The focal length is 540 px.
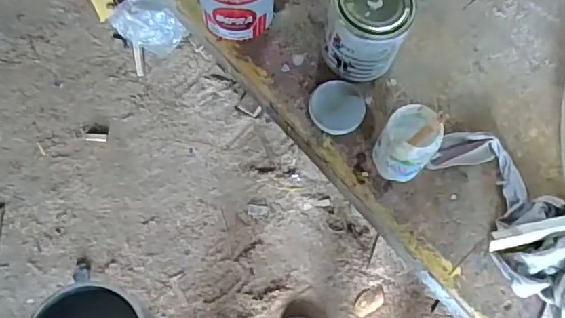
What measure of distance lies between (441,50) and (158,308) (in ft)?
3.416

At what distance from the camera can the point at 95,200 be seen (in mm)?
1591

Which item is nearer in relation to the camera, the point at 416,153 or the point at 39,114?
the point at 416,153

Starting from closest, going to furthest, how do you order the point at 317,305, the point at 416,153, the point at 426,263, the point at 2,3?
the point at 416,153, the point at 426,263, the point at 317,305, the point at 2,3

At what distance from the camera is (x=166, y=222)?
156.2 cm

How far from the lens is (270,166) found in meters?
1.577

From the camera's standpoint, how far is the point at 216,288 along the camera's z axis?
5.003 feet

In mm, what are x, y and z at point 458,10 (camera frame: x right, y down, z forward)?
(275, -232, 834)

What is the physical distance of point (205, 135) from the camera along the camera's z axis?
1602mm

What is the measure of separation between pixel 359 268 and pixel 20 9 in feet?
4.334

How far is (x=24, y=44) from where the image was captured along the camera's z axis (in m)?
1.675

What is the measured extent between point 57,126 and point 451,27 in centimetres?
123.0

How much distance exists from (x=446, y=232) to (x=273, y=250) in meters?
0.862

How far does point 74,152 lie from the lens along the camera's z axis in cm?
160.6

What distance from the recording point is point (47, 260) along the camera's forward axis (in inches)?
59.87

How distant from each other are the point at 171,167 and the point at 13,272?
0.507 metres

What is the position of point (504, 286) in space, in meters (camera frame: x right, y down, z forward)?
(0.280, 0.159, 0.711)

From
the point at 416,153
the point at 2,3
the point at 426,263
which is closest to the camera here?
the point at 416,153

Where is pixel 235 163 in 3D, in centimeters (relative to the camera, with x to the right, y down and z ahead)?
(-13.6, 1.1, 158.7)

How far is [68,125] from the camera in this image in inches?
63.78

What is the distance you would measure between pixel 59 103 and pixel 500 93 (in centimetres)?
130.6

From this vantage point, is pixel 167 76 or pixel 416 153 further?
pixel 167 76

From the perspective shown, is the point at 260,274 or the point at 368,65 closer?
the point at 368,65
